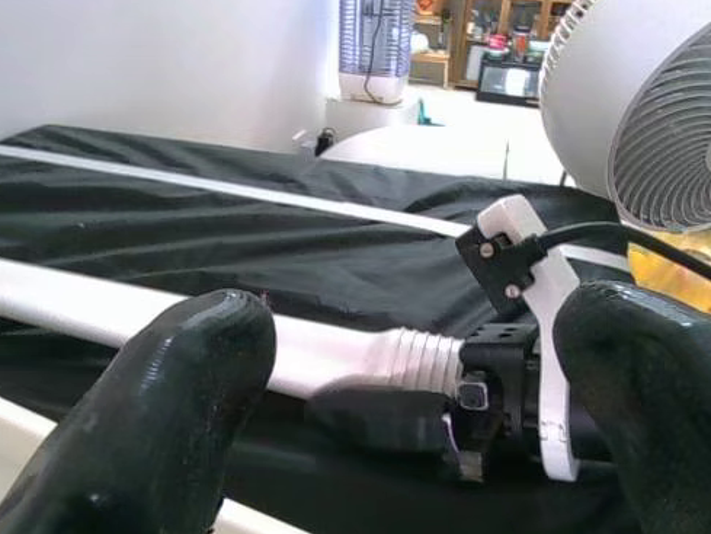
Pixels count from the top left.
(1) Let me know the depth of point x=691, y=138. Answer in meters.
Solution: 0.538 m
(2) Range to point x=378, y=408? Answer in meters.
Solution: 0.273 m
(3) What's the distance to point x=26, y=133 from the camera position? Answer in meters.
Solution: 0.733 m
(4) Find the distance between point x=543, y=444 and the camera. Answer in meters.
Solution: 0.243 m
